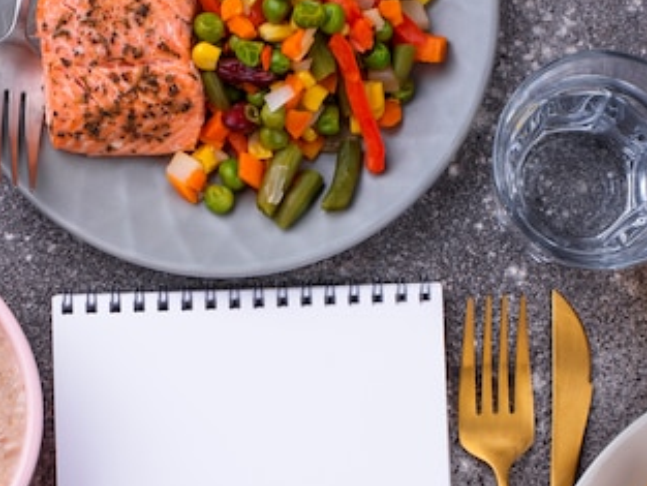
### Estimate depth: the glass of water near [600, 160].
approximately 28.5 in

### From this vantage point, how far off is pixel [383, 104]?
approximately 27.3 in

### What's the z-distance of pixel [474, 286] from the camera?
approximately 28.5 in

### Between pixel [366, 267] and the glass of water near [600, 160], how far is it?
approximately 3.7 in

